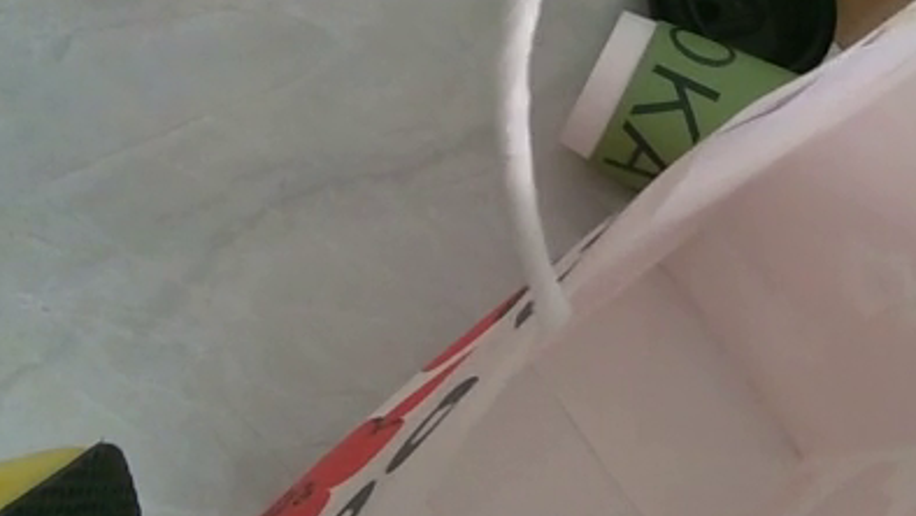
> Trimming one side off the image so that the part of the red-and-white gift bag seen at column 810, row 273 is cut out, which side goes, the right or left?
right
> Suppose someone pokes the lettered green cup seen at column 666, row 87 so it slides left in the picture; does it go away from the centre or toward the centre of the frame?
toward the centre
